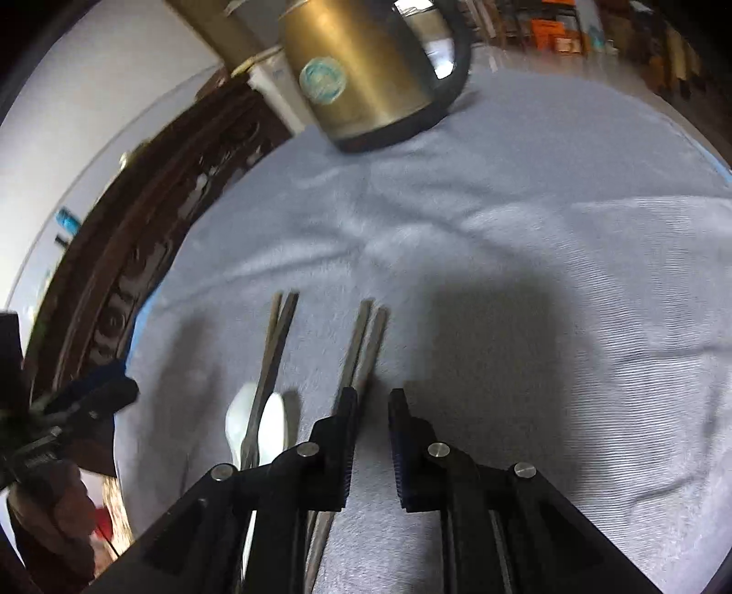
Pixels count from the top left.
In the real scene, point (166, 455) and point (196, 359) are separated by ten centimetres, point to point.
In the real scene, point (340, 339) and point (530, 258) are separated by twelve centimetres, point to point.
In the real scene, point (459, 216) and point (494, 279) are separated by five centimetres, point to point.
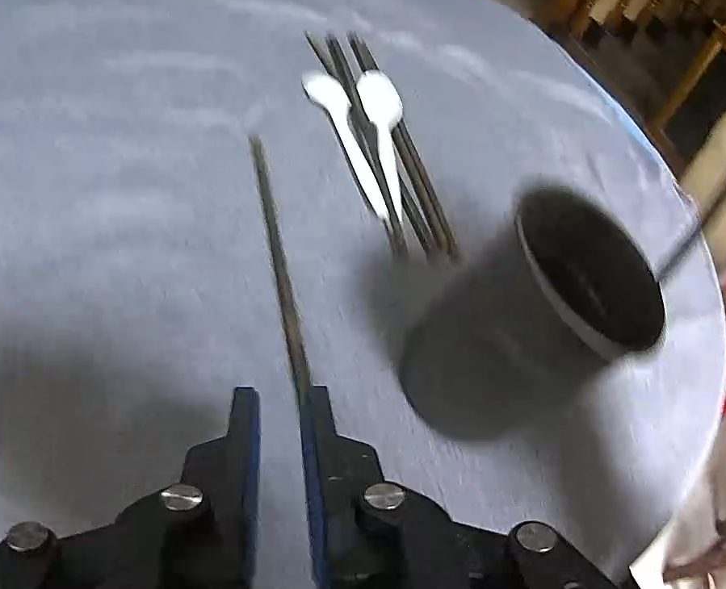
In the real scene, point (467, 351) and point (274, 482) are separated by nine centimetres, point to point.
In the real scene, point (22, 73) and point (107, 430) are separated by twenty-four centimetres, point to point.
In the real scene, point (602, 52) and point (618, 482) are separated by three hundred sixteen centimetres, point to point.
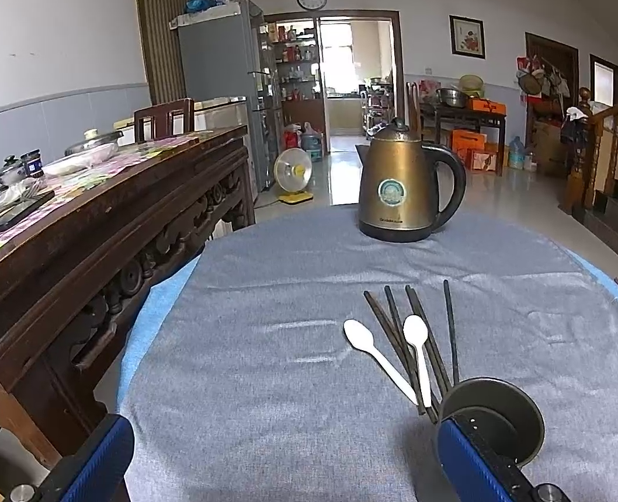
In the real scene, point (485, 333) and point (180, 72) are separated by three hundred seven centimetres, point to point.
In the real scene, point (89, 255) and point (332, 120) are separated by four hundred seventy-four centimetres, point to point.
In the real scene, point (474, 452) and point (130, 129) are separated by one hundred ninety-two centimetres, point to point.
